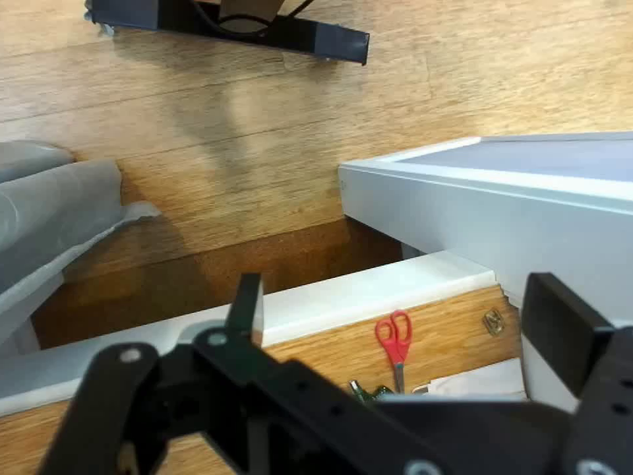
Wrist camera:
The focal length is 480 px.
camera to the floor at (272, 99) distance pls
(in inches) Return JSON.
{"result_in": 52.5}
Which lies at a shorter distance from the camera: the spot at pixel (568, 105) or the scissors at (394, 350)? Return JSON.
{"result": "scissors at (394, 350)"}
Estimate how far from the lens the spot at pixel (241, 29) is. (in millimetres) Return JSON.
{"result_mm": 1206}
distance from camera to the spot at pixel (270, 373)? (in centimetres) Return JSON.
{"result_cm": 9.5}
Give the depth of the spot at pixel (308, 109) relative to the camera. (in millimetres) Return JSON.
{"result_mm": 1363}
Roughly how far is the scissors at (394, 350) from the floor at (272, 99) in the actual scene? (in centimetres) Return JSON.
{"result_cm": 90.3}
